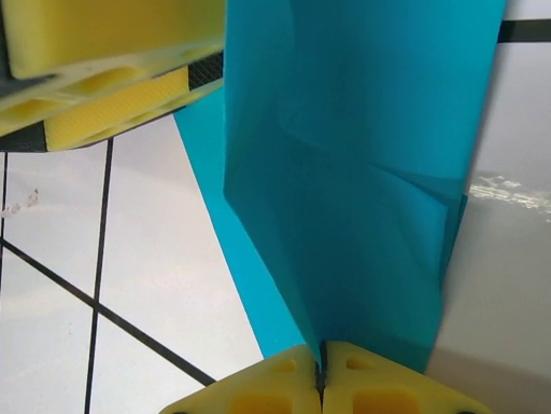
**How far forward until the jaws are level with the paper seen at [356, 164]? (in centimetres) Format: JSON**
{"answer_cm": 1.8}

